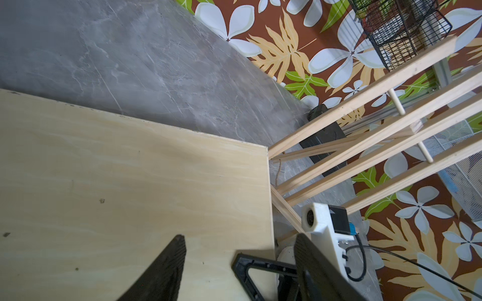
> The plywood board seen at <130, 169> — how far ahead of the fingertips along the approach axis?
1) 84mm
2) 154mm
1)
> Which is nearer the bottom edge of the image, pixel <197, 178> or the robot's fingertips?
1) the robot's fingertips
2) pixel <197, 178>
1)
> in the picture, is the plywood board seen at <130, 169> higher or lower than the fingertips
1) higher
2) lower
1)
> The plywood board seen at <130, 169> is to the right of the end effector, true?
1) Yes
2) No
2)
